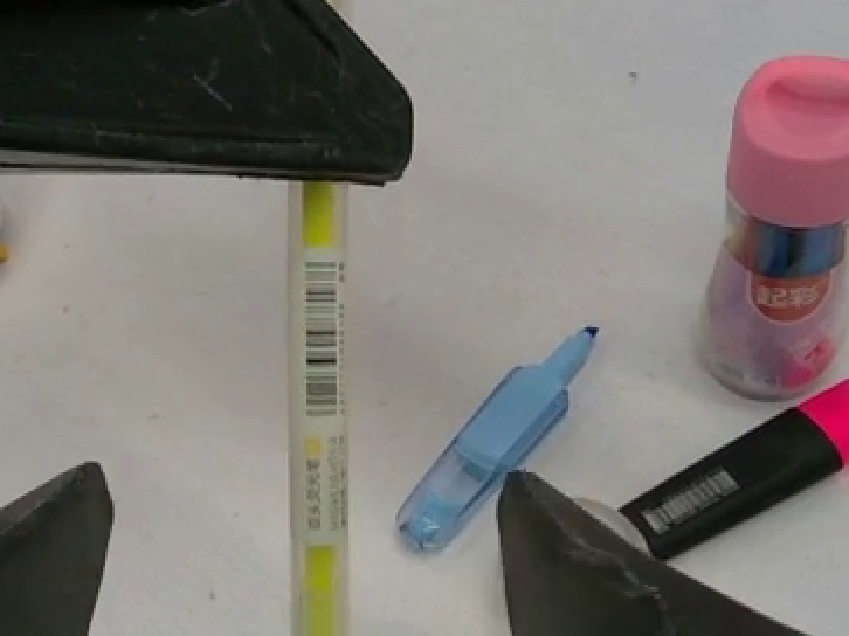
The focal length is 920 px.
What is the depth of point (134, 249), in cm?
47.9
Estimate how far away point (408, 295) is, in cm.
41.3
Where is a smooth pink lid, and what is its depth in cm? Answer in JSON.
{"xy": [815, 120], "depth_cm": 24.6}
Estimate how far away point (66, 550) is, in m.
0.127
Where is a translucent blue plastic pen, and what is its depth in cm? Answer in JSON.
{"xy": [518, 415], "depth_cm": 34.7}
